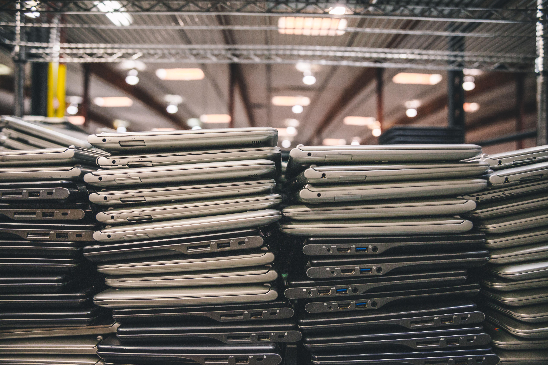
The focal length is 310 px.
(1) What's the camera's distance to the laptop at x=386, y=173?
A: 46.1cm
B: 189.8cm
C: 22.7cm
D: 93.6cm
Solution: A: 46.1cm
(2) Need to know how long the laptop at x=386, y=173 is before moving on.
A: 30.0cm
B: 15.5cm
Solution: A: 30.0cm
